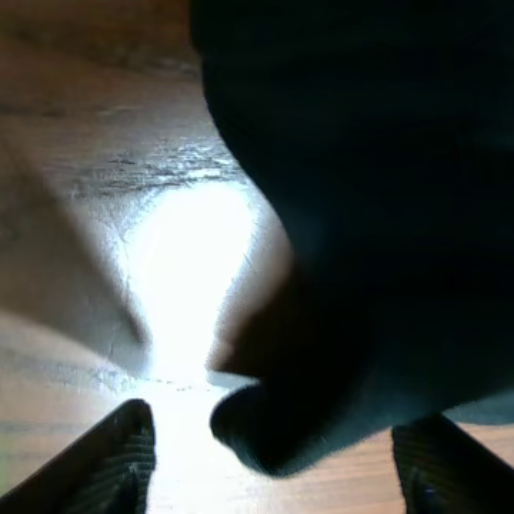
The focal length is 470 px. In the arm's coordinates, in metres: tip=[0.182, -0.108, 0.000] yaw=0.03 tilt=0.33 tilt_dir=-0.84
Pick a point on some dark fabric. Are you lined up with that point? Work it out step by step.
Dark fabric: at (479, 142)
Where the gripper would land: (257, 363)
Gap right in the picture ≈ 0.037 m
Gap up in the picture ≈ 0.054 m
Picture right, in the arm's axes = (cos(yaw), sin(yaw)) = (cos(0.03), sin(0.03)) = (1.000, 0.030)
Picture up, in the arm's axes = (-sin(yaw), cos(yaw)) = (-0.030, 1.000)
Move = gap right × picture right + gap up × picture up = 0.037 × (1.000, 0.030) + 0.054 × (-0.030, 1.000) = (0.035, 0.055) m
New position = tip + move = (0.182, -0.108) + (0.035, 0.055) = (0.217, -0.053) m
Length of the move = √(0.035² + 0.055²) = 0.065 m
Lined up (within 0.02 m)? 0.065 ≥ 0.02, so no
